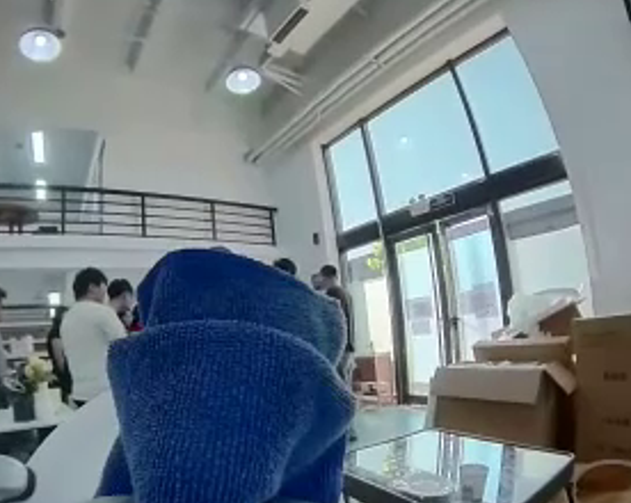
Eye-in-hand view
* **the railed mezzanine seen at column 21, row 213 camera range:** 13.0 feet
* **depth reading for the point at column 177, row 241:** 16.6 feet
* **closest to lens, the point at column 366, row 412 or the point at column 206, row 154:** the point at column 366, row 412
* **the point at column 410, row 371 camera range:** 15.9 feet
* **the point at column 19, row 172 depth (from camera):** 13.4 feet
